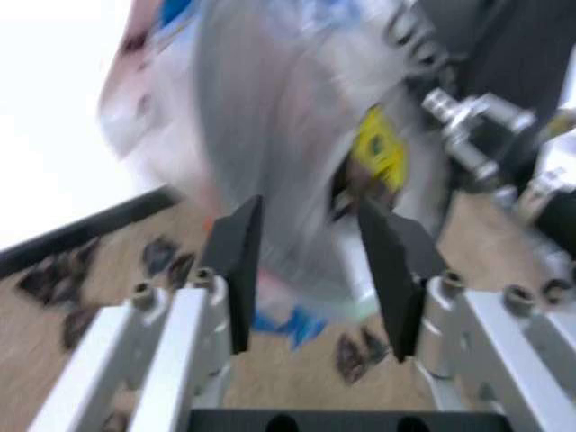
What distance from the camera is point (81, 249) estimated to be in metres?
0.545

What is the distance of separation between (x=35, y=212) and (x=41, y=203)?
0.68 inches

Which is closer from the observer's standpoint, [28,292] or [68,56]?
[68,56]

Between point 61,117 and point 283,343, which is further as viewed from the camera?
point 283,343

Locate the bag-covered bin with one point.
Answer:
(297, 135)

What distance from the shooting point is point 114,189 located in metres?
0.518

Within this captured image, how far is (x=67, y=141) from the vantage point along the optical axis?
41.9 centimetres

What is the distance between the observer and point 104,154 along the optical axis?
46.3 centimetres

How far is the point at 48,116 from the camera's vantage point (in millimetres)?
383

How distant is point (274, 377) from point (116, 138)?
386 millimetres

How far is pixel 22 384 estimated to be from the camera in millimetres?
450

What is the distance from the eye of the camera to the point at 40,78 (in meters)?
0.353

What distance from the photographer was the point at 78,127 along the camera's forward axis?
41.4 cm

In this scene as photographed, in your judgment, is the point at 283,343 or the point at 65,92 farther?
the point at 283,343

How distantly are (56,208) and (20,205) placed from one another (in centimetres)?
4.5

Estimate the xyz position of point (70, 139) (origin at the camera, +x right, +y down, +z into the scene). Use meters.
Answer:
(-0.312, -0.083, 0.418)

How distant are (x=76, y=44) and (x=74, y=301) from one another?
334mm

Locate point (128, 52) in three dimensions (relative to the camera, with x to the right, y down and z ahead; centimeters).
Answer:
(-20.0, -15.4, 36.6)
